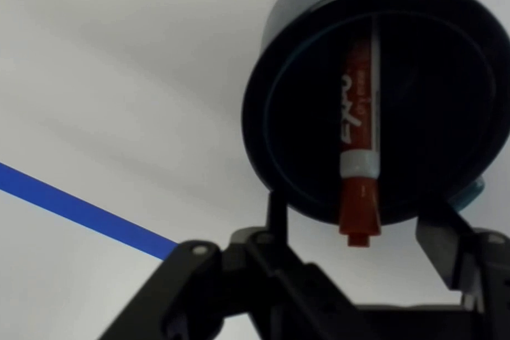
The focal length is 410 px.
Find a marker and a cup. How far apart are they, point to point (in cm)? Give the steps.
Marker: pixel (359, 130), depth ≈ 15.7 cm
Cup: pixel (505, 88), depth ≈ 14.4 cm
Gap across the image ≈ 5.1 cm
Depth gap = 15.7 − 14.4 = 1.3 cm
Distance = √(gap across the image² + depth gap²) = √(5.1² + 1.3²) = 5.3 cm
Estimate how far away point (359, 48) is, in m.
0.163
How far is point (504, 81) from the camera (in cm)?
14.3
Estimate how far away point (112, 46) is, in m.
0.225
